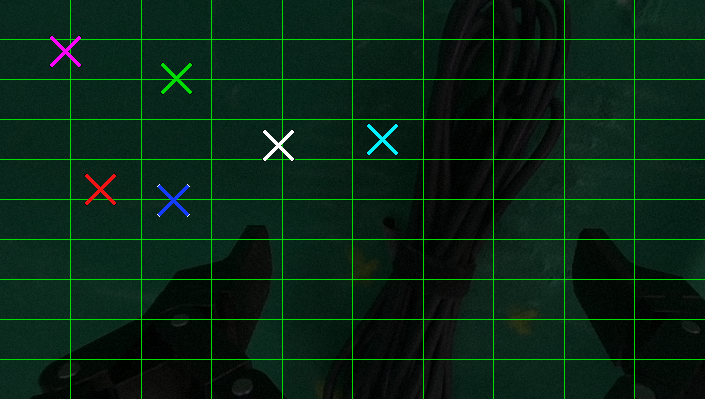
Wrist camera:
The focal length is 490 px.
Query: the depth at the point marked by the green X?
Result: approx. 17.9 cm
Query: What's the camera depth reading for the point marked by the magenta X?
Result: approx. 18.4 cm
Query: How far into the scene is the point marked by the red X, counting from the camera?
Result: approx. 19.6 cm
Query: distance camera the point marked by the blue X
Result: approx. 19.1 cm
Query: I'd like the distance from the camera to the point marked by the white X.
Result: approx. 17.9 cm
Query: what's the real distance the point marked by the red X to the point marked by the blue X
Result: approx. 2.9 cm
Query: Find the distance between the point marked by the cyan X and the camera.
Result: approx. 17.1 cm
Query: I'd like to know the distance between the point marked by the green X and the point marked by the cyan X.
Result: approx. 7.7 cm
